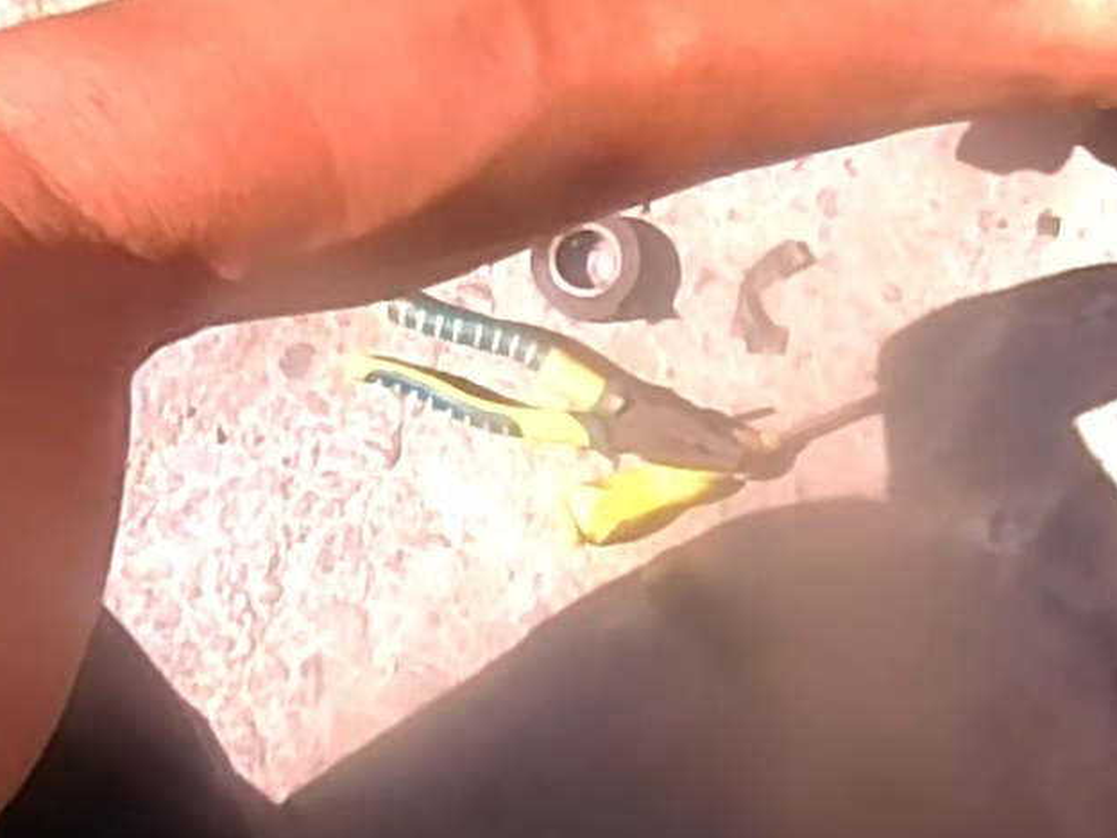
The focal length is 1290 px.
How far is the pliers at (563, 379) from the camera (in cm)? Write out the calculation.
Edge pixels: (361, 355), (746, 464)
True span across the line of sight ≈ 20.3 cm
Span in pixels = √((746 - 361)² + (464 - 355)²) = 400 px
Depth = focal length · true span / span in pixels = 1290 · 20.3 / 400 = 65.5 cm
